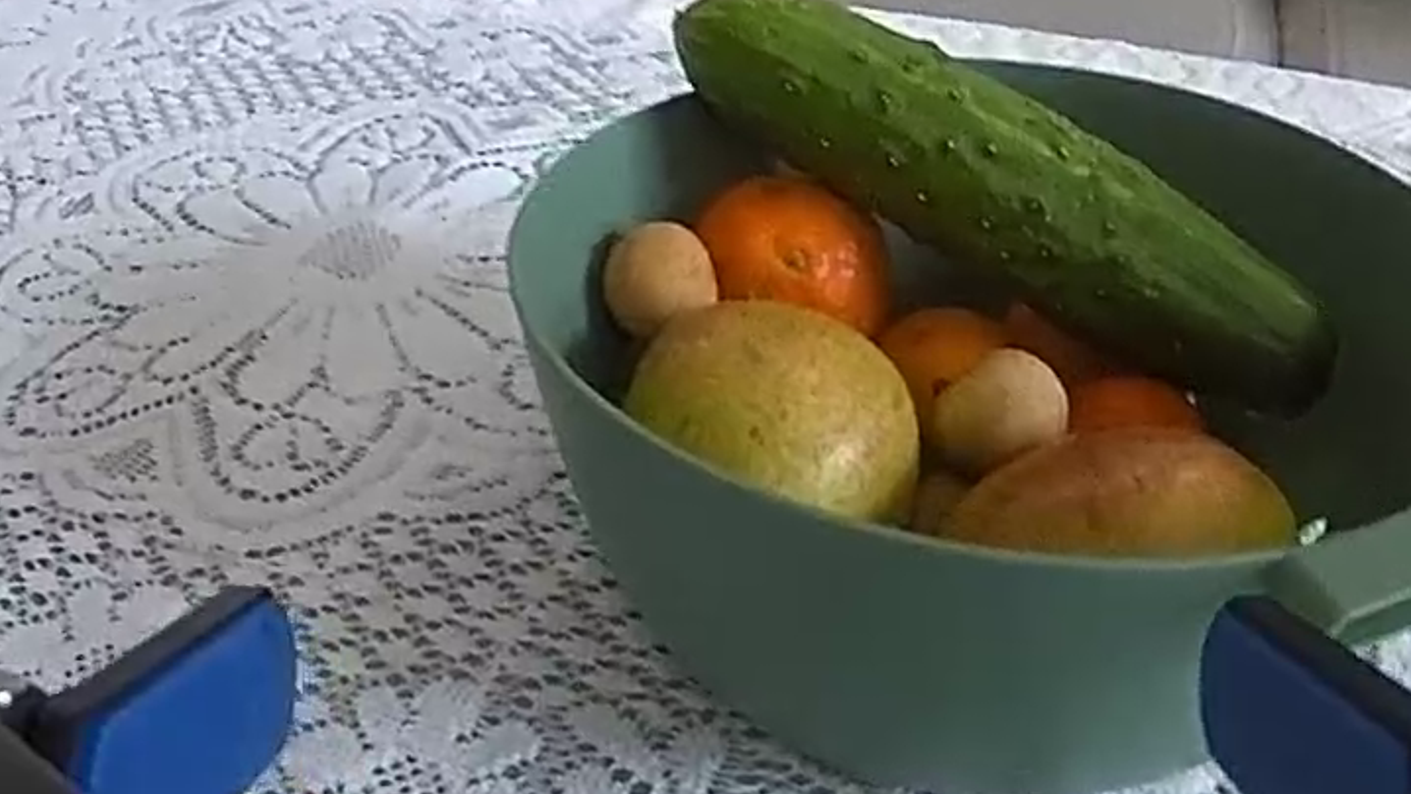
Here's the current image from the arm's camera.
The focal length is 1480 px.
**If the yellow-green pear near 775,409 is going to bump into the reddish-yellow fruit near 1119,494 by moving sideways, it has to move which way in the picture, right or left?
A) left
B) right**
B)

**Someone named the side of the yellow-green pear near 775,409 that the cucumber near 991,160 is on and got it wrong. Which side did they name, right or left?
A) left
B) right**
A)

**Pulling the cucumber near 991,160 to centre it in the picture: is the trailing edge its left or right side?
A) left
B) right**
B)

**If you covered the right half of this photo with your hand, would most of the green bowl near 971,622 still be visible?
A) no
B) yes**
A)

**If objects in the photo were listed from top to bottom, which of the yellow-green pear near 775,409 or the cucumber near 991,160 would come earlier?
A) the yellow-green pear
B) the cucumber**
B)

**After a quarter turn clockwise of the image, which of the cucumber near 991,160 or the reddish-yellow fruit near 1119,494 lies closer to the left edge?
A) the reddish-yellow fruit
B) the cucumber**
A)

